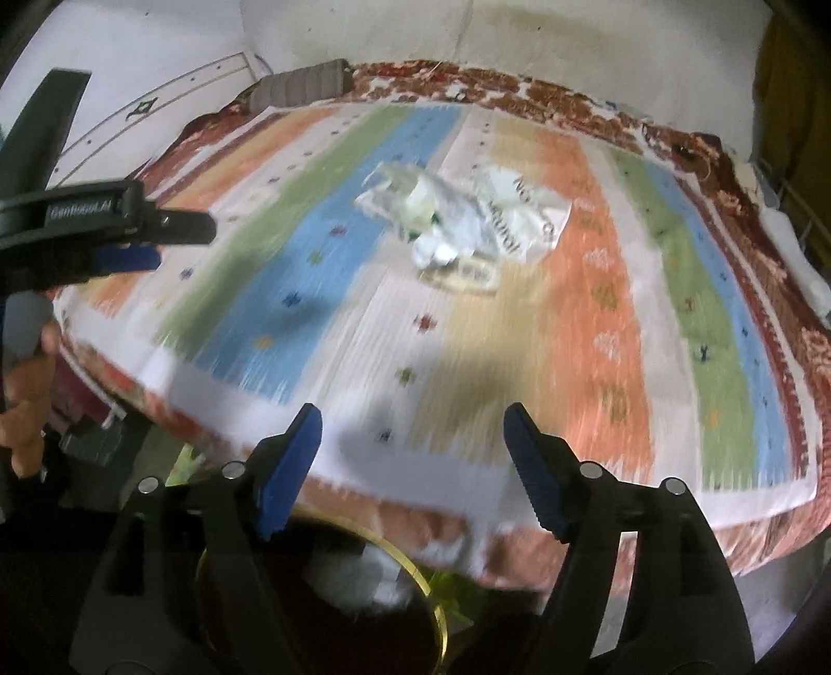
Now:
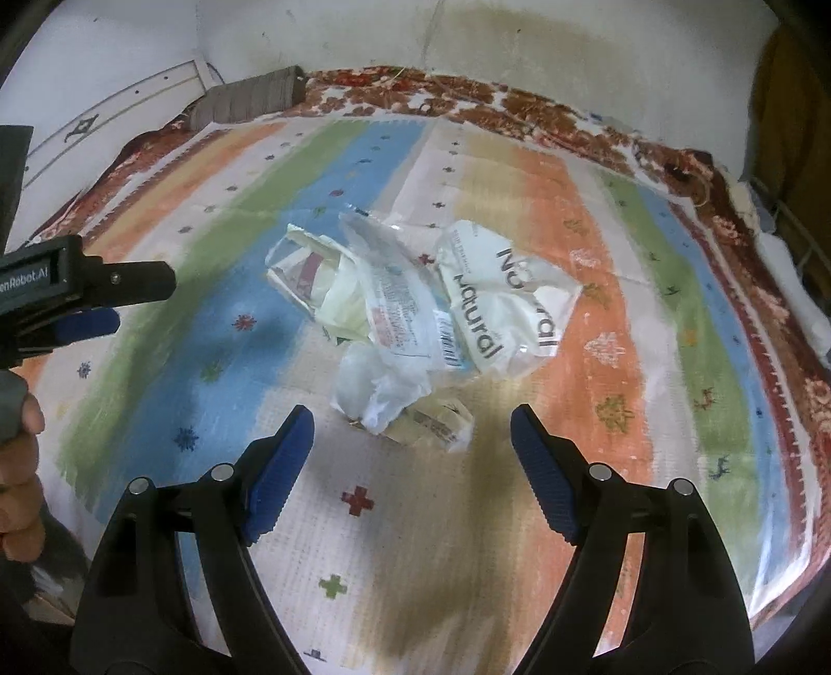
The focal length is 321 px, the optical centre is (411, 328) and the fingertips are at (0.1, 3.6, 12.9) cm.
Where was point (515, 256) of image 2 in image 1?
[526, 184]
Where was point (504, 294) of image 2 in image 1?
[520, 209]
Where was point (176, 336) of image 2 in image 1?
[282, 241]
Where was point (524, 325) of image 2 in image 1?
[534, 228]
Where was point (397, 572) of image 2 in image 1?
[451, 370]
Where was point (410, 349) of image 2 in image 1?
[460, 228]
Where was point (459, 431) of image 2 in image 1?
[492, 275]
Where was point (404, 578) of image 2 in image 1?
[456, 375]
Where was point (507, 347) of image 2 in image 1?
[523, 244]
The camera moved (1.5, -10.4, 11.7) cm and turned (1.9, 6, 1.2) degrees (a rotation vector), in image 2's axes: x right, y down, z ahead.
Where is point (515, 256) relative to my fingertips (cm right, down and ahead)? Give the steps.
In image 1: (526, 184)
Lens distortion: too large to triangulate
Estimated depth ≈ 21.9 cm
Right of the camera ≈ 7.5 cm
Down from the camera ≈ -5.2 cm
Offset = (right, down, depth) - fingertips = (7.5, -5.2, 21.9) - (0.1, 3.6, 12.9) = (7.4, -8.8, 9.0) cm
Between the fingers? no
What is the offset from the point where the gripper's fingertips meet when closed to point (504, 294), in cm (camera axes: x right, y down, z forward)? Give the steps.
In image 1: (520, 209)
Lens distortion: too large to triangulate
Estimated depth ≈ 24.0 cm
Right of the camera ≈ 7.1 cm
Down from the camera ≈ -2.7 cm
Offset = (right, down, depth) - fingertips = (7.1, -2.7, 24.0) - (0.1, 3.6, 12.9) = (7.0, -6.3, 11.1) cm
Between the fingers? no
